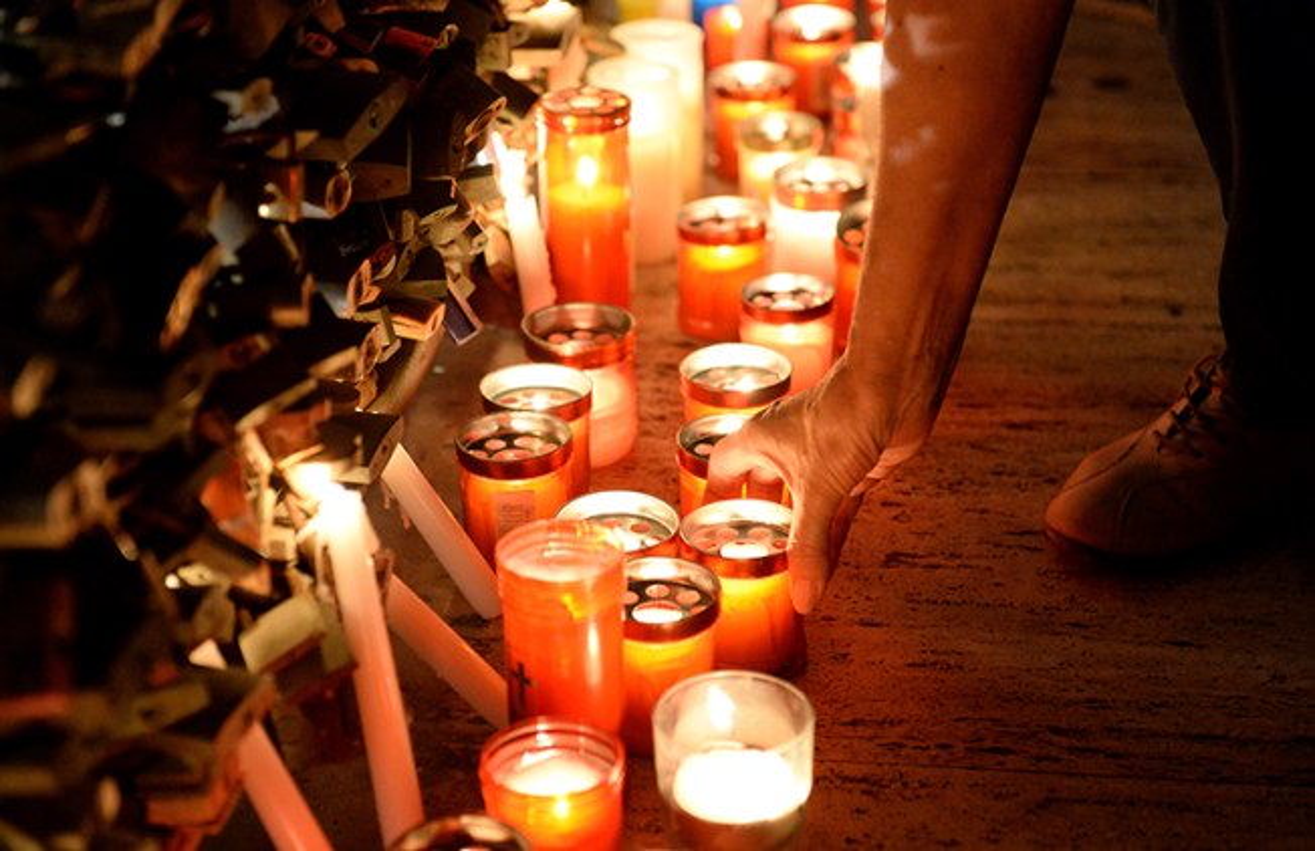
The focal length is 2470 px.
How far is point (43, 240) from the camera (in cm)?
103.3
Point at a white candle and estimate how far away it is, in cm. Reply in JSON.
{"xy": [442, 533], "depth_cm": 139.9}
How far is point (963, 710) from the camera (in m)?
1.340
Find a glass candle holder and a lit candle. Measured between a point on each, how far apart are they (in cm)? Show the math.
Glass candle holder: at (585, 192), depth ≈ 171.1 cm
Lit candle: at (372, 662), depth ≈ 121.2 cm
Difference across the image ≈ 29.2 cm
Depth difference = 171.1 - 121.2 = 49.9 cm
Distance = √(difference across the image² + depth difference²) = √(29.2² + 49.9²) = 57.8 cm
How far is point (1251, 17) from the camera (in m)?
1.375
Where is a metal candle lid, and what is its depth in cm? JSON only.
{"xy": [628, 519], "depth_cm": 139.5}
